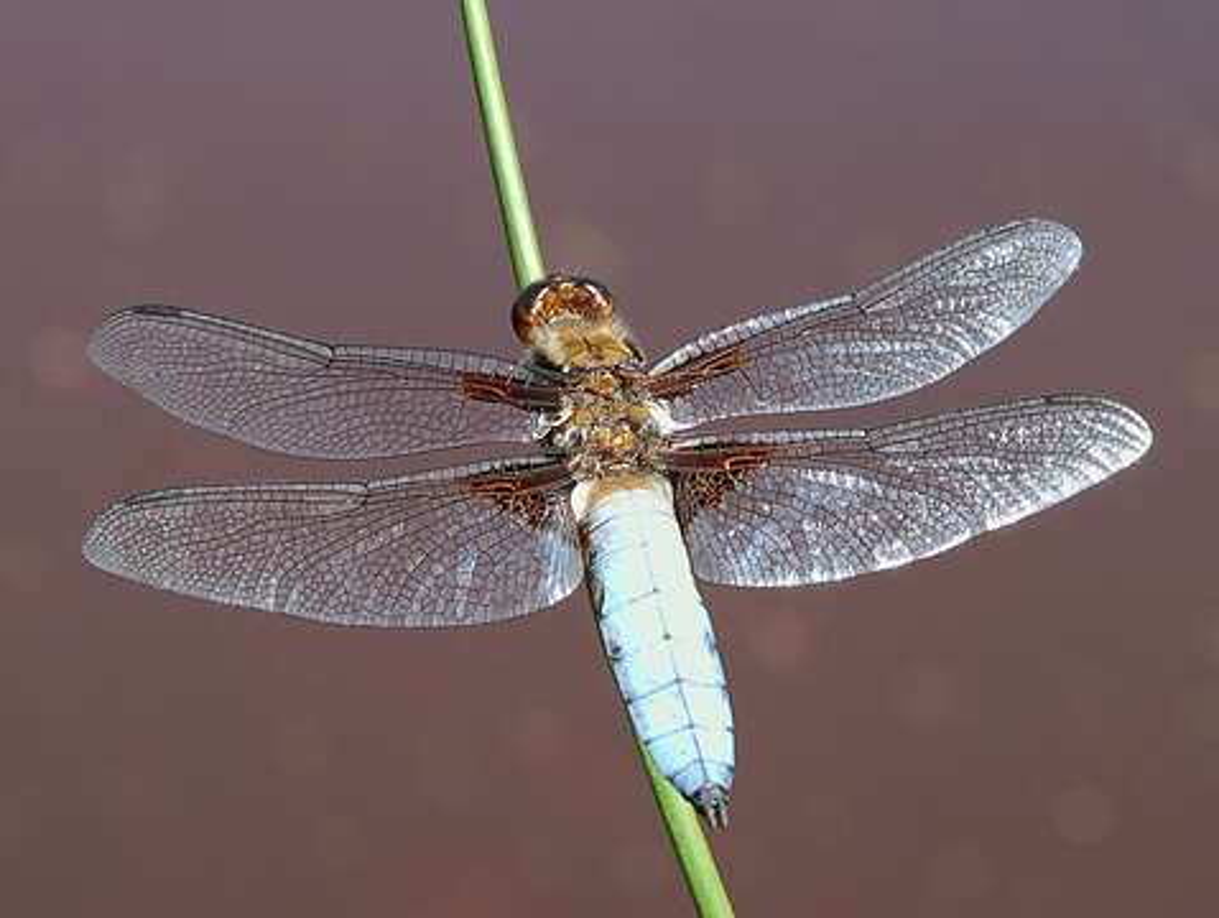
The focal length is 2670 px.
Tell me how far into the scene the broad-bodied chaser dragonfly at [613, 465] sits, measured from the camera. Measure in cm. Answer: ~17.5 centimetres
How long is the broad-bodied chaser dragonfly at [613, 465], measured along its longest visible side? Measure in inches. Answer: ~2.8 inches
